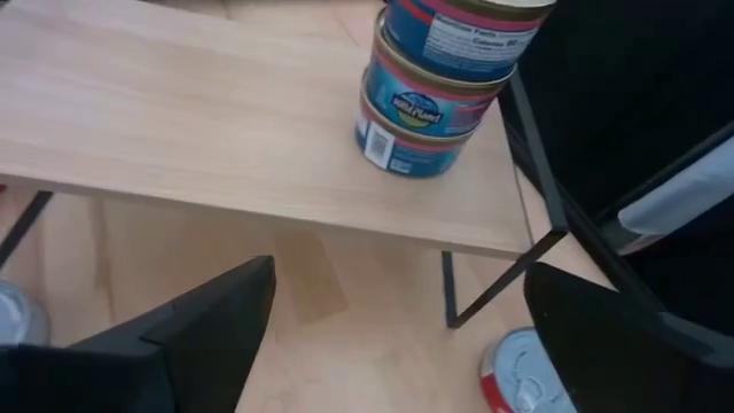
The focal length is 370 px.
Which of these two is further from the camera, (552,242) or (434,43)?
(552,242)

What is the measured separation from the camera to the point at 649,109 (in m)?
1.144

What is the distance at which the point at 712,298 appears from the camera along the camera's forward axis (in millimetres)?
1112

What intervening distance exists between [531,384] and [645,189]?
1217 mm

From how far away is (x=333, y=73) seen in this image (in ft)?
1.003

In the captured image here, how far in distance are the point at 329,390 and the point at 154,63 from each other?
28.7cm

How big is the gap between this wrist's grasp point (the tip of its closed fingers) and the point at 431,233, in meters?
0.130

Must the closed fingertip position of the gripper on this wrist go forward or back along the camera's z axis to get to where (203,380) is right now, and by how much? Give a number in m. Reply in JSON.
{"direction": "back", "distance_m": 0.040}

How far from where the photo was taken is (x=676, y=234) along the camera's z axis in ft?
3.615

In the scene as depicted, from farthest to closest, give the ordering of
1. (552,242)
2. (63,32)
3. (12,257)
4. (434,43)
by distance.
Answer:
(12,257), (63,32), (552,242), (434,43)

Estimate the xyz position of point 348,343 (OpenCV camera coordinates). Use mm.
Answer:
(-18, 120, 331)

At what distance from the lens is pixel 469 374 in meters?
0.336

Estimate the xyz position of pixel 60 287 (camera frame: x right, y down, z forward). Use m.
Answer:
(-0.260, 0.066, 0.310)

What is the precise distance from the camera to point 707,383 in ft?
0.183

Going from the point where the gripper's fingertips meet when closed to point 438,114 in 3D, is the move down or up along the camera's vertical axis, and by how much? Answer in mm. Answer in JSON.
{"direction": "up", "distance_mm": 72}

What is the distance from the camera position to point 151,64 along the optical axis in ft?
0.877

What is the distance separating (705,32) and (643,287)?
96.4cm

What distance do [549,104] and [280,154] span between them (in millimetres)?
1404

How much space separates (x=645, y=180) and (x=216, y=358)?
1506 millimetres

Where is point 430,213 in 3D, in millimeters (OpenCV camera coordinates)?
(41, 3, 245)

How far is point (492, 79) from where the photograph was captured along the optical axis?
0.196 meters

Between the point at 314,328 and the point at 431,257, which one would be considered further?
the point at 431,257

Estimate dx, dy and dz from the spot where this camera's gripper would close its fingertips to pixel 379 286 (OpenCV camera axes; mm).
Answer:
(0, 58, 261)

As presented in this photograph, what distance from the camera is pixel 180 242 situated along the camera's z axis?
35.4cm

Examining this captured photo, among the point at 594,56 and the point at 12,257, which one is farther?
the point at 594,56

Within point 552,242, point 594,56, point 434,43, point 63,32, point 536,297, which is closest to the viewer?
point 536,297

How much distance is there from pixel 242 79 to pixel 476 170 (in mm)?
188
